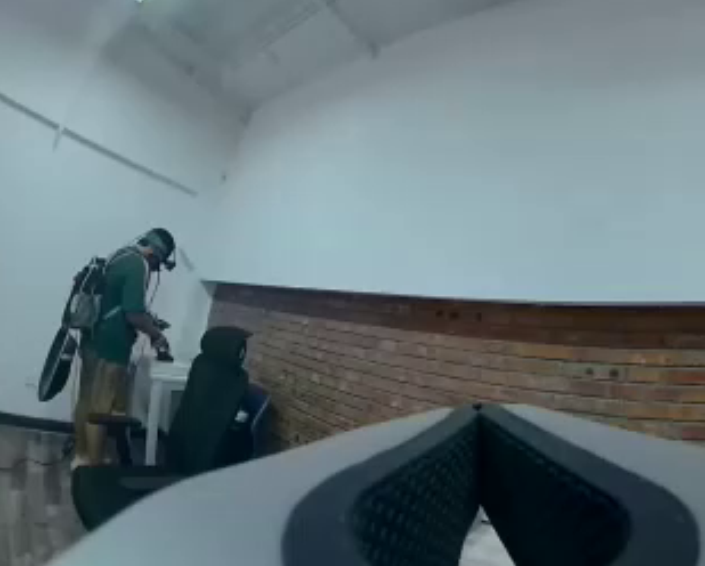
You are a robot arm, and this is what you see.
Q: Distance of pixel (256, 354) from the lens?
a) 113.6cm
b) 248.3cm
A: b
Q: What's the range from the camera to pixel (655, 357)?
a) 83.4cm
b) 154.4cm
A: a
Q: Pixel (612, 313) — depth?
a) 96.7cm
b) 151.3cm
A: a
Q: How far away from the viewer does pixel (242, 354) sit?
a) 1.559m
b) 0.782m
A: a
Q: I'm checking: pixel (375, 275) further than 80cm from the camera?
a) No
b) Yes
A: b
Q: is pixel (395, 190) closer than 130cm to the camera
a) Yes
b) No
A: b
